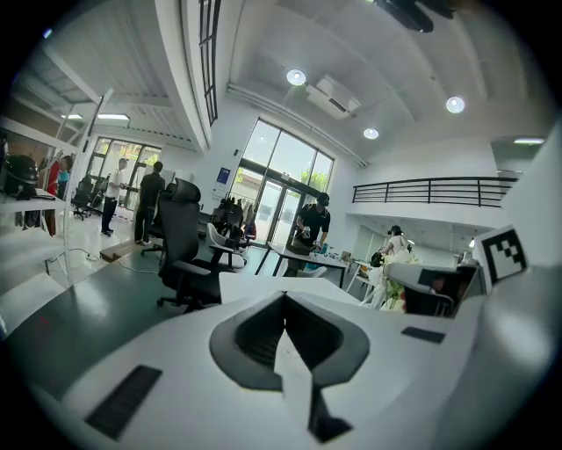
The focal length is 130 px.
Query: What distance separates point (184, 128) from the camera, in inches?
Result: 79.0 in
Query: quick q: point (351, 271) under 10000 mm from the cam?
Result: Yes
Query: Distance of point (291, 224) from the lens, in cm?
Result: 491.1 cm
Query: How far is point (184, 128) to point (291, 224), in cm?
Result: 422.0 cm
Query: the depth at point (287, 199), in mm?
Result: 4767 mm
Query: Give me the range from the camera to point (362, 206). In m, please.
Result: 4.809 m
